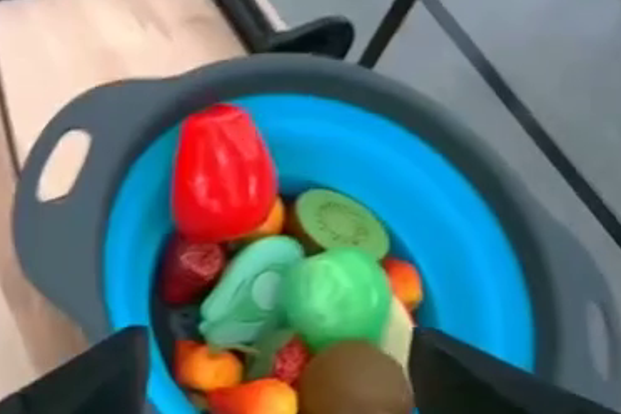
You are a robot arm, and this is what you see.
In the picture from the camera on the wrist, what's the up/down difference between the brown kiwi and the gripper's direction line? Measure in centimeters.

Offset is 6.8 centimetres down.

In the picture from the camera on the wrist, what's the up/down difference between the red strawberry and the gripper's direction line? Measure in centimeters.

Offset is 0.9 centimetres up.

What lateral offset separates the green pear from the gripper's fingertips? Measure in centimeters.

Maybe 1.9 centimetres right.

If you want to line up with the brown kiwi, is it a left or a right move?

I'd say right.

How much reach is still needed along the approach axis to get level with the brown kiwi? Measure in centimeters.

7.9 centimetres in the pointing direction.

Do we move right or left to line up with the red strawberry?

For the red strawberry, it's left.

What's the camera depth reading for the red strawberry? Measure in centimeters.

It's about 22.6 centimetres away.

